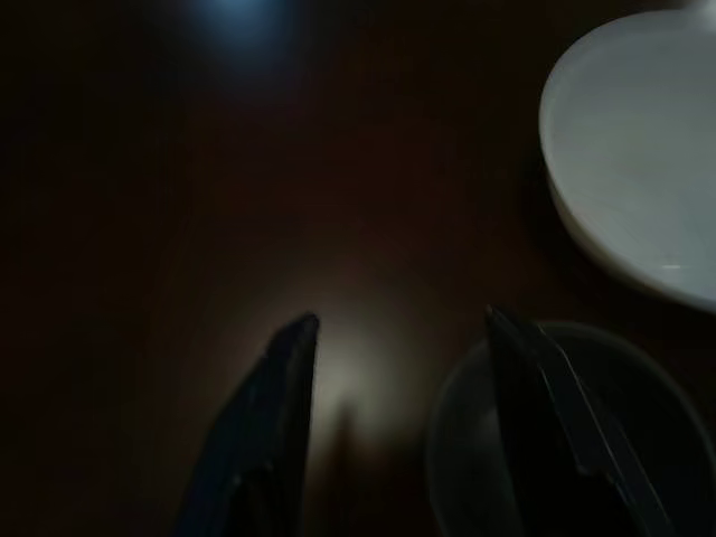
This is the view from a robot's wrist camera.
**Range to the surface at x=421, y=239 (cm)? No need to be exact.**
23 cm.

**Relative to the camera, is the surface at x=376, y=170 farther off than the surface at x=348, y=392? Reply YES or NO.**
YES.

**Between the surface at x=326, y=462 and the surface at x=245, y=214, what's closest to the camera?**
The surface at x=326, y=462.

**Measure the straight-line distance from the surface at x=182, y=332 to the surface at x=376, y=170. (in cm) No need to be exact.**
13 cm.

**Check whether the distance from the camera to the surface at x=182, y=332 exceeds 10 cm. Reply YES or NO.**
YES.

